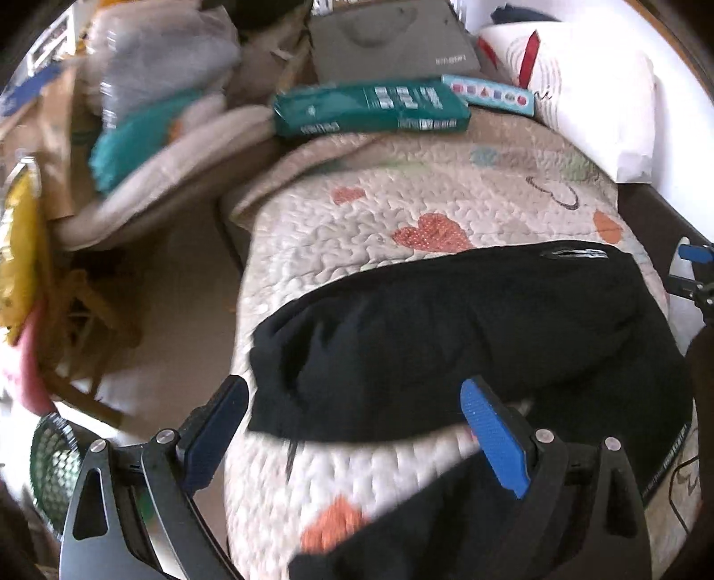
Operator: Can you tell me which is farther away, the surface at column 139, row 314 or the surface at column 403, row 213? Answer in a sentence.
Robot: Between the surface at column 139, row 314 and the surface at column 403, row 213, the one lying at greater depth is the surface at column 139, row 314.
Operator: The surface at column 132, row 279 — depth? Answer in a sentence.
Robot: The depth of the surface at column 132, row 279 is 75.1 centimeters.
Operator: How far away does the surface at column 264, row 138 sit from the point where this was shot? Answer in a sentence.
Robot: The depth of the surface at column 264, row 138 is 36.8 centimeters.
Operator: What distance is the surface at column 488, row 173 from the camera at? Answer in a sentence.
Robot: The camera sees the surface at column 488, row 173 at a depth of 39.5 centimeters.
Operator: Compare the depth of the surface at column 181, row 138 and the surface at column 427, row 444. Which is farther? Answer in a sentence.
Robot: Looking at the surface at column 181, row 138 and the surface at column 427, row 444, the one further back is the surface at column 181, row 138.
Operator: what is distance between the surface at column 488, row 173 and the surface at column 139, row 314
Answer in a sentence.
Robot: The distance separating the surface at column 488, row 173 and the surface at column 139, row 314 is roughly 98.1 centimeters.
